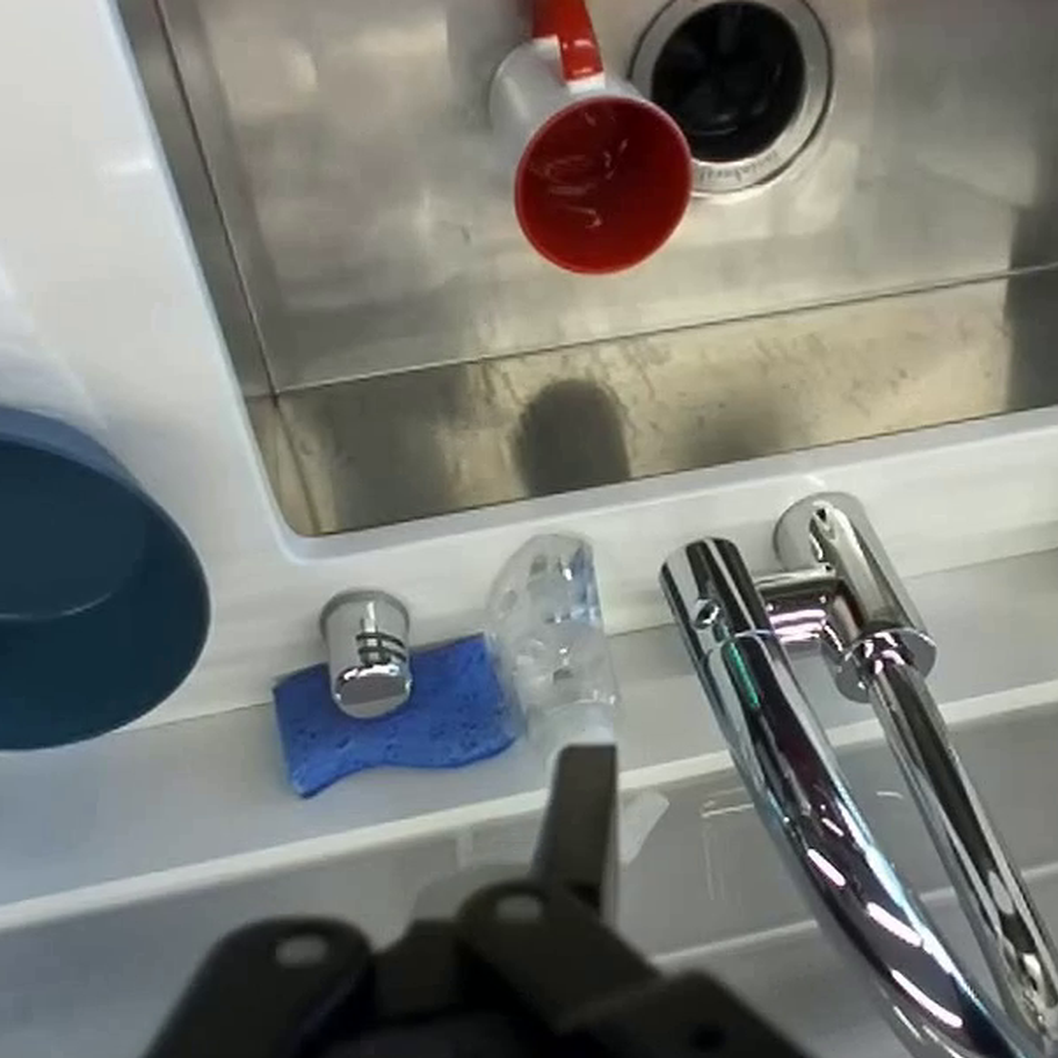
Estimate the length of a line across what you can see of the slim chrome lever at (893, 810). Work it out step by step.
True size ≈ 9.1 cm
Edges: (785, 855), (968, 780)
Size in the image = √((968 − 785)² + (855 − 780)²) = 198 px
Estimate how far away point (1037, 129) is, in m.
0.774
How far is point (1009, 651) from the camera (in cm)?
72.5
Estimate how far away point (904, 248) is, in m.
0.804
